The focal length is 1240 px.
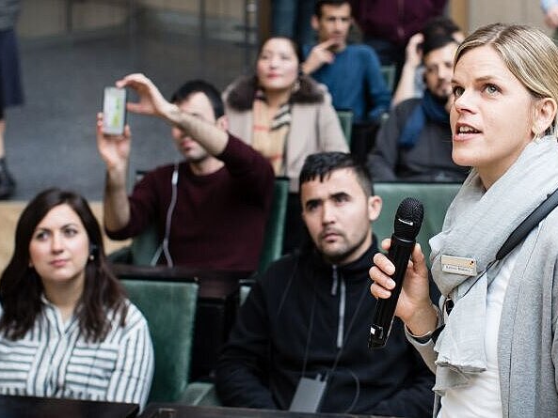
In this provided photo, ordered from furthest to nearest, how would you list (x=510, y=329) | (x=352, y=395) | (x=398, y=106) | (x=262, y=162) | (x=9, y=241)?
(x=9, y=241) > (x=398, y=106) > (x=262, y=162) > (x=352, y=395) > (x=510, y=329)

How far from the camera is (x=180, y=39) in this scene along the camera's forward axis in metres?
8.65

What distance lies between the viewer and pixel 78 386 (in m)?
3.32

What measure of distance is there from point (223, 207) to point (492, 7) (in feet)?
14.3

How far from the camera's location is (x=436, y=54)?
550cm

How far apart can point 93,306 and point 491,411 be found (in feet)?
6.25

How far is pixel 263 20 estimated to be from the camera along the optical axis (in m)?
8.65

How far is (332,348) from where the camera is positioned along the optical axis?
329 centimetres

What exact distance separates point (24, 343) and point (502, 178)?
2.04 m

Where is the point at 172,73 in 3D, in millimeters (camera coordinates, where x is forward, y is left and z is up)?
(8629, 742, 945)

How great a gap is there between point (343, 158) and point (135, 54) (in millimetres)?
5309

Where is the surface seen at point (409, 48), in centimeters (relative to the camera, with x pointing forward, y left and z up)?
(685, -72, 89)

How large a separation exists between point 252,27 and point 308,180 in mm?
5263

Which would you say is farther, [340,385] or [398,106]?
[398,106]

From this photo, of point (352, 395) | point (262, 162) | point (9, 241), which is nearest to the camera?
point (352, 395)

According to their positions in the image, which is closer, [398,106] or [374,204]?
[374,204]

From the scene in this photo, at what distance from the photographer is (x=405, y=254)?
1.70 metres

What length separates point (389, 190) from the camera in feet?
14.0

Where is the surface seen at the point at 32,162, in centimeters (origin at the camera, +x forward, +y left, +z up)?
(805, 160, 30)

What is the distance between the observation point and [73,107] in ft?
27.8

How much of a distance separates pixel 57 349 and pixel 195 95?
152 centimetres

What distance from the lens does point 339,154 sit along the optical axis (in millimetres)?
3628

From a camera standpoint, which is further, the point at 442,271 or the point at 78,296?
the point at 78,296
